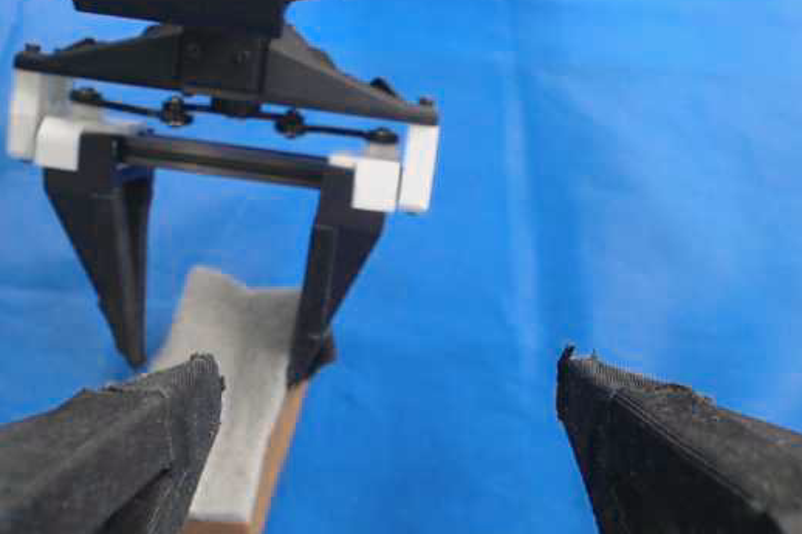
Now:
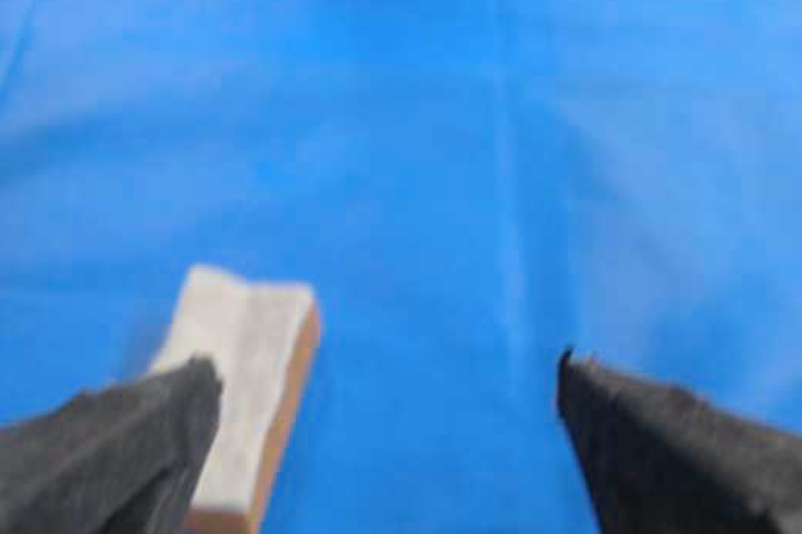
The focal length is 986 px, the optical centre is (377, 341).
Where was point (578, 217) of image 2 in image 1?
[587, 210]
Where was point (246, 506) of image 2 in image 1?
[247, 516]
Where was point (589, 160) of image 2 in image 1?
[598, 150]
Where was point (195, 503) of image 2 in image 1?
[195, 510]
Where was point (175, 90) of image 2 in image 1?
hidden
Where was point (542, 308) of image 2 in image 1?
[551, 306]
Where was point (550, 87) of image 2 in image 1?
[558, 74]
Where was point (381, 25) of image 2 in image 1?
[383, 10]
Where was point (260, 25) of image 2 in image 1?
hidden
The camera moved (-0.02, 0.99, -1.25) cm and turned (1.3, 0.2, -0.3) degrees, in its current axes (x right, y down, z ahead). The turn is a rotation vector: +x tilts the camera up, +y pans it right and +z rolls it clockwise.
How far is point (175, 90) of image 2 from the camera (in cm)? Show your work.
Match in image 1: hidden, so can't triangulate
Estimated depth ≈ 51.2 cm
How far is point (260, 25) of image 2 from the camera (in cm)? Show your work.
Match in image 1: hidden, so can't triangulate
Estimated depth ≈ 54.9 cm
